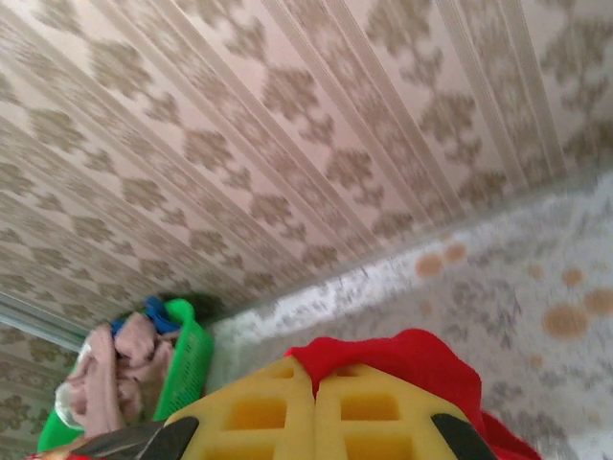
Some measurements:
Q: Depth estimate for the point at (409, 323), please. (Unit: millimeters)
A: 506 mm
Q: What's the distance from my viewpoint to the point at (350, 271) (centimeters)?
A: 62.6 cm
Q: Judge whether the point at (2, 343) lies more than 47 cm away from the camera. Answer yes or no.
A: Yes
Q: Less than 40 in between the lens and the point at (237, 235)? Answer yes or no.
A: Yes
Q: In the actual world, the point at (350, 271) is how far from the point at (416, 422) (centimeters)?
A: 56.9 cm
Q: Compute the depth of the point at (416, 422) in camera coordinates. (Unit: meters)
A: 0.061 m
